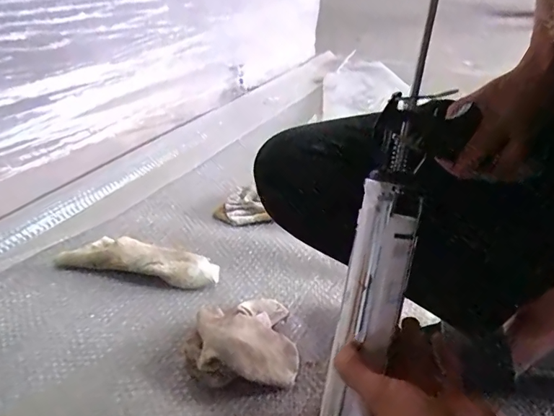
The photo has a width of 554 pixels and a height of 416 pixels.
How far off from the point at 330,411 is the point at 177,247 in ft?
1.56

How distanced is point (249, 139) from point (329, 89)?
0.48m

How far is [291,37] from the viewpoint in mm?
1637

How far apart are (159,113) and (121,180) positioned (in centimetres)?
23.8

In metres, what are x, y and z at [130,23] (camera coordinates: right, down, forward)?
(-0.315, -0.398, 0.925)

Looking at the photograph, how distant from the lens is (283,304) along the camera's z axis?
68.2 cm

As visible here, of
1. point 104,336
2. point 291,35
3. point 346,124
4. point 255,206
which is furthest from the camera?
point 291,35

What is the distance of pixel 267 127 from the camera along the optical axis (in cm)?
130.8

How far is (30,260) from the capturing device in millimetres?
741

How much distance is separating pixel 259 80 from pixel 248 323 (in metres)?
1.08

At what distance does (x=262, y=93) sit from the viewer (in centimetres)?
152.8

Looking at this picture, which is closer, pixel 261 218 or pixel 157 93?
pixel 261 218

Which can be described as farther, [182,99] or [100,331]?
[182,99]

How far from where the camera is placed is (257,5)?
1.40 meters

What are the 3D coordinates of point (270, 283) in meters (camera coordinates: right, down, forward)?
(-0.011, 0.126, 0.720)

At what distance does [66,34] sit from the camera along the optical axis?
0.80 metres

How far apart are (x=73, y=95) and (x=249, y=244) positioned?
1.516ft

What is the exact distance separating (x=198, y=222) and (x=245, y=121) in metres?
0.68

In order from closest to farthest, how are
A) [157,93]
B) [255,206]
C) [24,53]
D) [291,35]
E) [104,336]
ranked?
[104,336]
[24,53]
[255,206]
[157,93]
[291,35]

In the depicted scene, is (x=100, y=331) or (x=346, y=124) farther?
(x=100, y=331)

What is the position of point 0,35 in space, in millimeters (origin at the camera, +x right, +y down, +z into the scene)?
(-430, -267, 666)

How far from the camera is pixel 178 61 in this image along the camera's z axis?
3.739ft

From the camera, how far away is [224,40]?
51.72 inches
